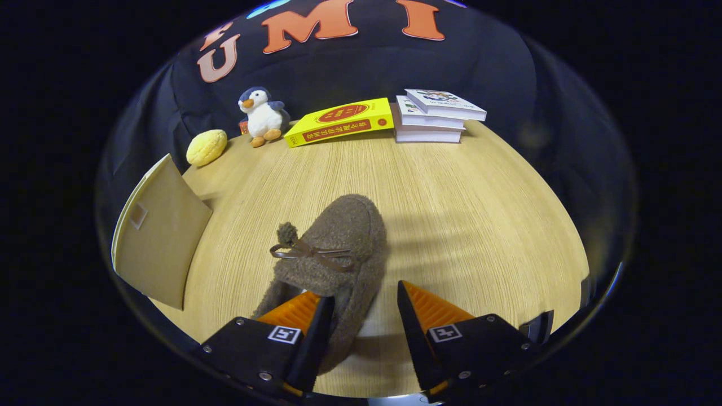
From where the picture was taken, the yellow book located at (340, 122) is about 35.4 centimeters away.
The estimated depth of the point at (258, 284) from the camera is 19.3 centimeters.
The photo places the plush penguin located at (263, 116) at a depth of 40.8 centimeters.
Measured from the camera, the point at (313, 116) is 44.6 centimeters away.
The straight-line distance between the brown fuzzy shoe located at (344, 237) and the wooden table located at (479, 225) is 18.5 centimeters.
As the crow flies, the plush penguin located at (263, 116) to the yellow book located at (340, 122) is 26.6 centimeters.
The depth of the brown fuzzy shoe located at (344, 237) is 15.3 centimeters.
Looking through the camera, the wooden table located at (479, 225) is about 21.9 centimeters away.
